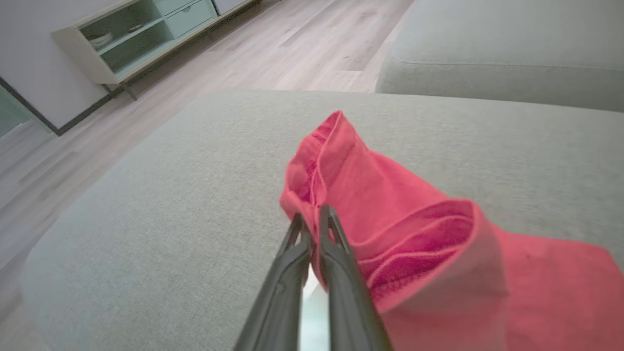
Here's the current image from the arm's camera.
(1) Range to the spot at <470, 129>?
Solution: 10.4 in
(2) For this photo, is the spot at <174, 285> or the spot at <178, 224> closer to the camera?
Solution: the spot at <174, 285>
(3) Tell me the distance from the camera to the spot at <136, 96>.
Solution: 68.9 in
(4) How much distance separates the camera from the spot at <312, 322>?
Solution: 6.4 in
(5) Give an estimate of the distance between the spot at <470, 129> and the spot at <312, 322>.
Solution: 9.9 in
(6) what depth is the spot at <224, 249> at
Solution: 9.0 in
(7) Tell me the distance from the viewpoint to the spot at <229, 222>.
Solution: 9.9 in
